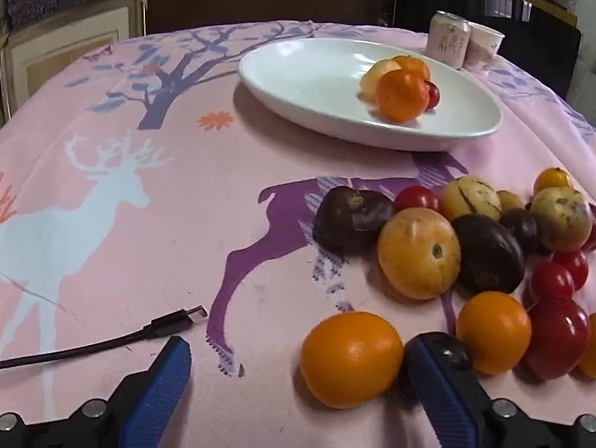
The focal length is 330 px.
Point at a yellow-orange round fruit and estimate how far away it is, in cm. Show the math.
Pixel: (418, 244)
Edge pixels: (415, 207), (422, 300)
Apparent size = √((422 - 415)² + (300 - 207)²) = 93 px
Physical size ≈ 4.4 cm
Depth = focal length · physical size / apparent size = 330 · 4.4 / 93 = 15.6 cm
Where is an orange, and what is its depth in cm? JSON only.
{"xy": [352, 354], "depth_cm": 11.1}
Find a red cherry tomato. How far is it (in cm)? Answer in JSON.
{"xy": [560, 323], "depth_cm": 11.6}
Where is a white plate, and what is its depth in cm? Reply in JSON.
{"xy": [306, 82], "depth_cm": 31.1}
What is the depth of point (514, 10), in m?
1.450
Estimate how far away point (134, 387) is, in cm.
8.1
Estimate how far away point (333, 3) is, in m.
0.925
